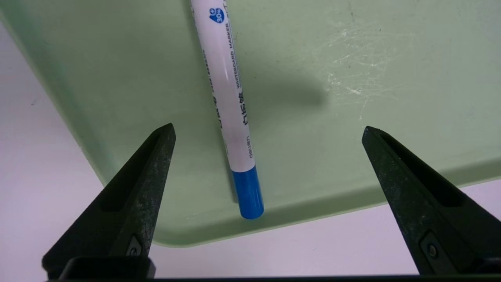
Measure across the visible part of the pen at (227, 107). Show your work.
Real size ≈ 1.5 cm
Opposite edges: (216, 110), (244, 104)
Apparent size = √((244 − 216)² + (110 − 104)²) = 29 px
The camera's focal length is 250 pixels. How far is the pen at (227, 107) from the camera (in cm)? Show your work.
Distance from the camera = focal length × real size / apparent size = 250 × 1.5 / 29 = 12.9 cm
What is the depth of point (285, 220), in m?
0.180
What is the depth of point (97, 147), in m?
0.153
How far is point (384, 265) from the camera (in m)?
0.224
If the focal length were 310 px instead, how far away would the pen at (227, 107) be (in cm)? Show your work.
Distance from the camera = focal length × real size / apparent size = 310 × 1.5 / 29 = 16.0 cm
